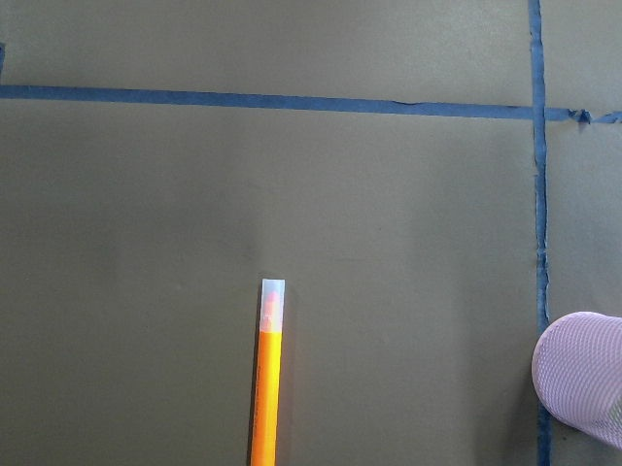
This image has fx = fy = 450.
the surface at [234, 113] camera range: 33.0 centimetres
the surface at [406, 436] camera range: 31.2 centimetres
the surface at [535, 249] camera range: 33.0 centimetres
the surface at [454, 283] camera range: 32.5 centimetres
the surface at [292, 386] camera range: 31.3 centimetres
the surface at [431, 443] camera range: 31.3 centimetres
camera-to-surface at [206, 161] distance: 32.6 centimetres
